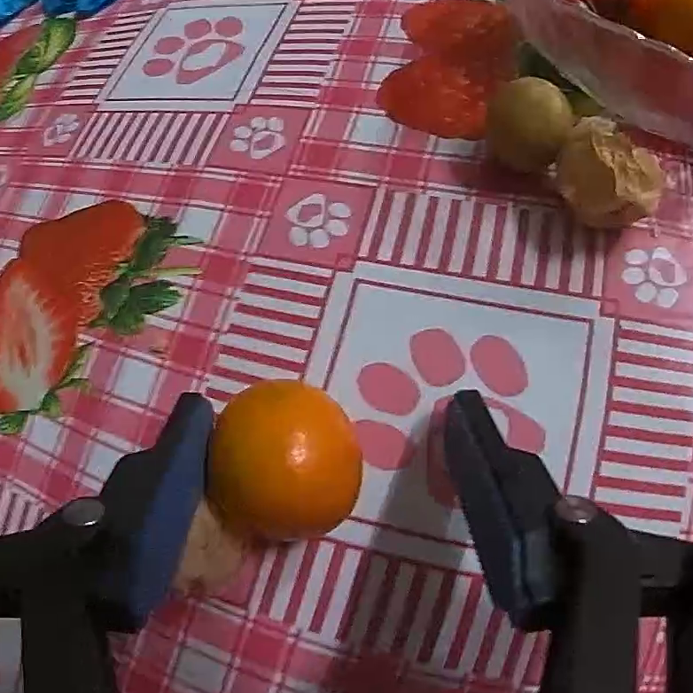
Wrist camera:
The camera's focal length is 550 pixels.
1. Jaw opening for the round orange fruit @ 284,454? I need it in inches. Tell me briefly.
1.3 inches
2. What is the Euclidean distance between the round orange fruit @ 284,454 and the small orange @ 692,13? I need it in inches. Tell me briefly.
Straight line: 6.5 inches.
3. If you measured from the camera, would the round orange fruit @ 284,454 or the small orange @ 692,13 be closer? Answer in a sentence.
The nearer one is the round orange fruit.
